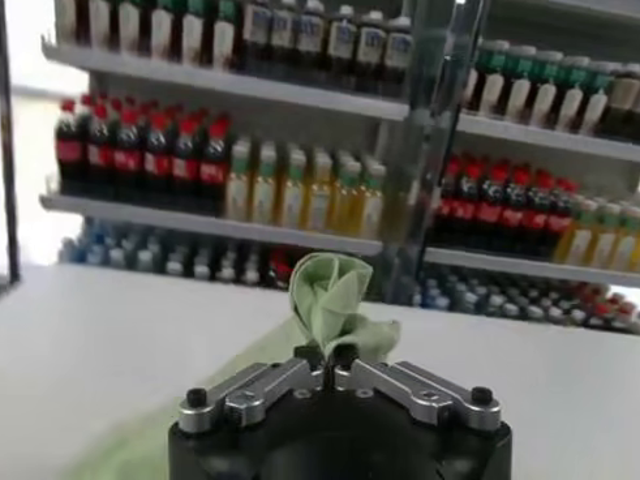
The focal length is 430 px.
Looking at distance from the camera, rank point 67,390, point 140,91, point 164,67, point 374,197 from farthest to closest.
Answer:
1. point 140,91
2. point 374,197
3. point 164,67
4. point 67,390

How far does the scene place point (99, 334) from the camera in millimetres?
455

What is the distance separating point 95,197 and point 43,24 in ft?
2.750

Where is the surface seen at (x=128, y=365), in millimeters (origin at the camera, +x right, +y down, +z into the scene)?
(-192, 126, 417)

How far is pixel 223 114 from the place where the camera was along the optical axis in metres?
1.248

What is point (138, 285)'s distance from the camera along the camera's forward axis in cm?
57.2

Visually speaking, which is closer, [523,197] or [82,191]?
[82,191]

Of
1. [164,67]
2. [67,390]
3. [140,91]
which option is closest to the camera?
[67,390]

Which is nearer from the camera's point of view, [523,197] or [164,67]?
[164,67]

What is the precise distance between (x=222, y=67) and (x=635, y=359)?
3.291 feet

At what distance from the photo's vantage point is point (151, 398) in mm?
382

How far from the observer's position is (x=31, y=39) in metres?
1.461

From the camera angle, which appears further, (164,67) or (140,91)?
(140,91)

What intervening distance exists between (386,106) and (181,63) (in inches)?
20.18

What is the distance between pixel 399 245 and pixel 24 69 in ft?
4.662

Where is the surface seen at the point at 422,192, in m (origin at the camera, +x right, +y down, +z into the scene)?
(0.247, -0.114, 1.055)

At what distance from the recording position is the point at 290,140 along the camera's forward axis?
138.5 cm

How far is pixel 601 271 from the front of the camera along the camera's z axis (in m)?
1.277

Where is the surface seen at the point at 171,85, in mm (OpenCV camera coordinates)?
(-453, -469, 1291)

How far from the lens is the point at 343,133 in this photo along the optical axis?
1402 mm

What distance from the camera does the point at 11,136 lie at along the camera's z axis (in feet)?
3.022

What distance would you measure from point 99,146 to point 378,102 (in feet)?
2.288

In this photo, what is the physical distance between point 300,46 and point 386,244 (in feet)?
1.783
